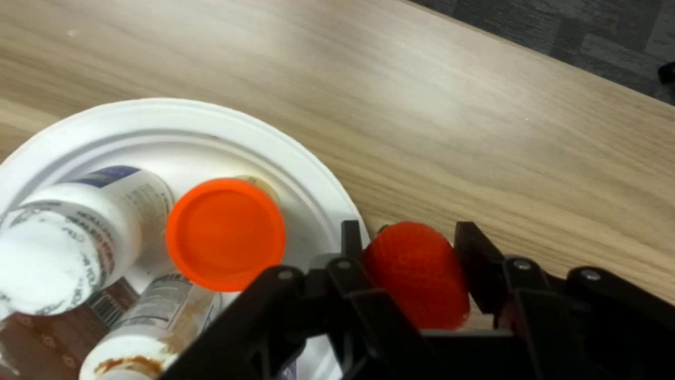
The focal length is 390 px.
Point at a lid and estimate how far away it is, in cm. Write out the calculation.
Location: (225, 233)
Endpoints: (177, 267), (272, 200)
Apparent size = sqrt((272 - 177)^2 + (267 - 200)^2) = 116 px
True size ≈ 5.0 cm
Distance from the camera = focal length * true size / apparent size = 390 * 5.0 / 116 = 16.8 cm
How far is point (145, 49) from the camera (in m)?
0.203
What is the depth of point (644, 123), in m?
0.238
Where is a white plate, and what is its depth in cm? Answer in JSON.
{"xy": [191, 140], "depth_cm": 19.7}
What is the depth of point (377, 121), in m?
0.222
